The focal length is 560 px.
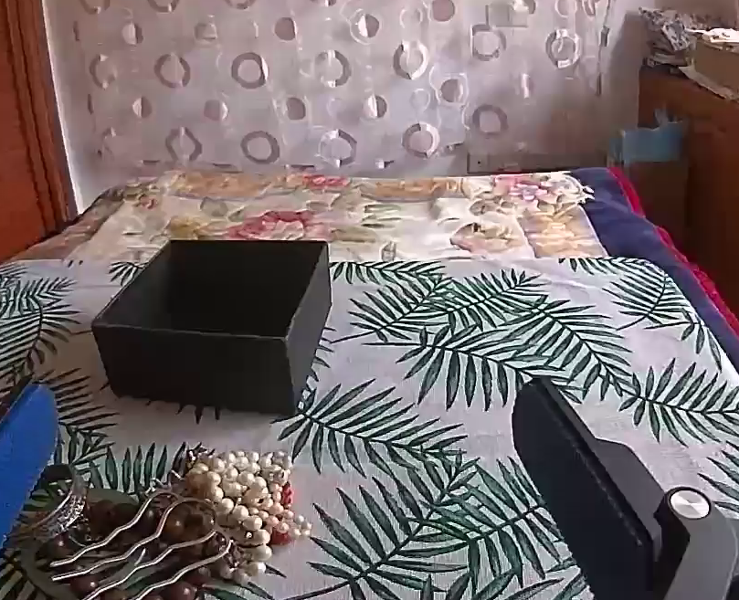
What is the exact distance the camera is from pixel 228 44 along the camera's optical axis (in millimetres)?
1998

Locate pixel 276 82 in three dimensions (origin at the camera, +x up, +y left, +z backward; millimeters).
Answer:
(854, 356, -2078)

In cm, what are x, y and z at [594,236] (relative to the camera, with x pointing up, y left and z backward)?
(13.0, -50.9, -119.2)

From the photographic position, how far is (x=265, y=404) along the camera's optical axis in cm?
32.8

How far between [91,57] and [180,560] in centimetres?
237.6

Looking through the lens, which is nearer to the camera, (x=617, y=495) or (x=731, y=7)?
(x=617, y=495)

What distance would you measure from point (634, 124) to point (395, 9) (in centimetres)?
108.9

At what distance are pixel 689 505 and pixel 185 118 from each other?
7.743 feet

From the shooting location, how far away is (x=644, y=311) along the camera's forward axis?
402mm

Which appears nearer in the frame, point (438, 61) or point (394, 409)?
point (394, 409)

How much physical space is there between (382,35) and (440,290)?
1.825 meters

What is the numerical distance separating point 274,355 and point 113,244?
1.001m

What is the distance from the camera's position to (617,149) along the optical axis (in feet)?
5.745

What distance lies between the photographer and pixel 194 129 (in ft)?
7.131

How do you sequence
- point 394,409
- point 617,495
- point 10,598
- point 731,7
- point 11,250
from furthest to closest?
1. point 731,7
2. point 11,250
3. point 394,409
4. point 10,598
5. point 617,495

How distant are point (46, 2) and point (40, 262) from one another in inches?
82.05

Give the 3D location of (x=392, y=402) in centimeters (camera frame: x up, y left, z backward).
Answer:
(-6.2, -1.5, -33.9)

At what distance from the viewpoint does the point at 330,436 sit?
1.036 feet

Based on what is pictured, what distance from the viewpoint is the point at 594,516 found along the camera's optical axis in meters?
0.082

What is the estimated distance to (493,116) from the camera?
2112 millimetres

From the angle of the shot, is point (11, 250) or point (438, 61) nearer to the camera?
point (11, 250)

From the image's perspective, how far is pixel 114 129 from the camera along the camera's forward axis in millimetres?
2169

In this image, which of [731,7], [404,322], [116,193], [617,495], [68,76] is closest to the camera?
[617,495]
